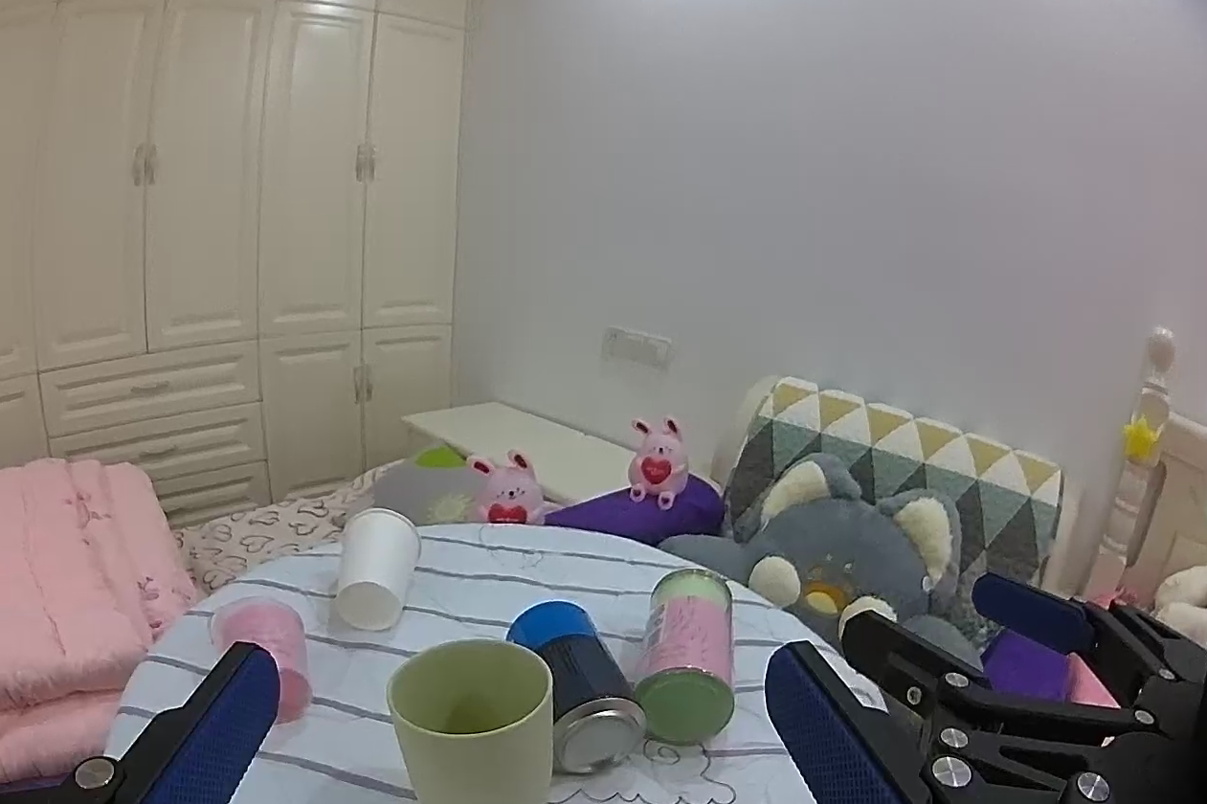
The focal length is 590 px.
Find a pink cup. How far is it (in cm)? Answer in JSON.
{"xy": [262, 622], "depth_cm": 35.8}
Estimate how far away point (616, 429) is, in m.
1.702
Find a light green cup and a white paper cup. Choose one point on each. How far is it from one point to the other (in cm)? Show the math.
Light green cup: pixel (470, 704), depth ≈ 30.0 cm
White paper cup: pixel (379, 548), depth ≈ 46.5 cm
Gap in the image plane ≈ 10.8 cm
Depth gap = 46.5 − 30.0 = 16.5 cm
Distance = √(gap in the image plane² + depth gap²) = √(10.8² + 16.5²) = 19.7 cm
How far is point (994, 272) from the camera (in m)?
0.800
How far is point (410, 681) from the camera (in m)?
0.278
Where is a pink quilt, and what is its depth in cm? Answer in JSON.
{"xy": [33, 574], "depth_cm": 72.3}
